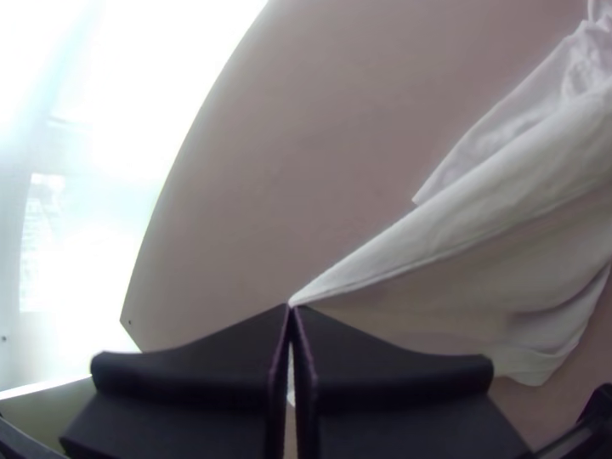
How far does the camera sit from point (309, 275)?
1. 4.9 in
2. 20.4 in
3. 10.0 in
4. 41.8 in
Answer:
3
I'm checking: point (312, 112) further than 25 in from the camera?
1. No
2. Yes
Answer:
1
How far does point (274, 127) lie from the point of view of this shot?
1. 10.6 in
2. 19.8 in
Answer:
1
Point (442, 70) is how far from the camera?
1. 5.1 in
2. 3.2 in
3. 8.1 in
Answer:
3
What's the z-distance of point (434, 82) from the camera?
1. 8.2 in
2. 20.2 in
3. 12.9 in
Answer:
1
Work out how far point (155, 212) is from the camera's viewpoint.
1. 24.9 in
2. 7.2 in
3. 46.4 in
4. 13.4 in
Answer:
4
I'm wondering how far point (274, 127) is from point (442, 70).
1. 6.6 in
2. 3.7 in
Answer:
1
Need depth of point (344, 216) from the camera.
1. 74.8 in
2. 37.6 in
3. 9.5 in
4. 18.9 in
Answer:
3
